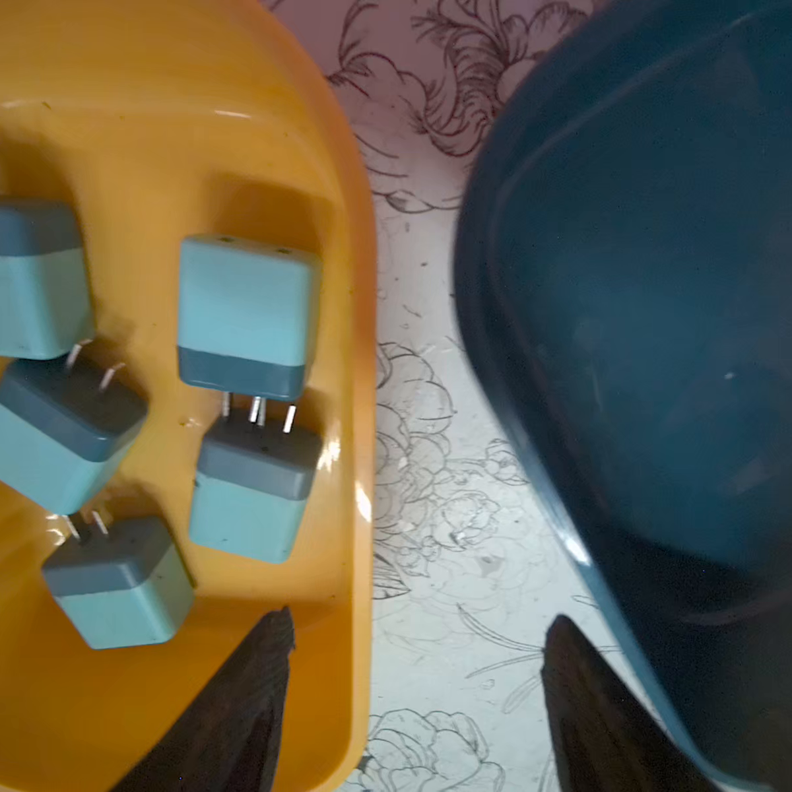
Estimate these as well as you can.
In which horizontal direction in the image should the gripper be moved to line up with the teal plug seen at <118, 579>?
Left.
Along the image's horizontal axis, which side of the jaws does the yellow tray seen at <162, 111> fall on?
Left.
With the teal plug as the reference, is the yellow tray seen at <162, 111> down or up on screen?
Up.
